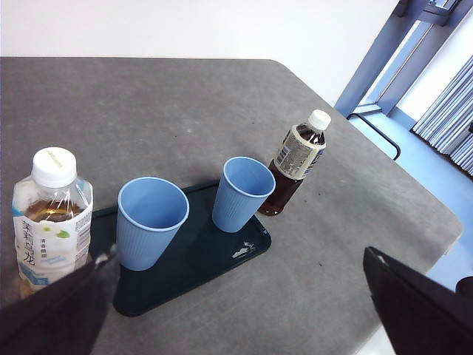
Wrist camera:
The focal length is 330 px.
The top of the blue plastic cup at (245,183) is 11.0 centimetres above the tabletop.
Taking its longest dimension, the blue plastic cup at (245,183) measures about 12.1 centimetres.
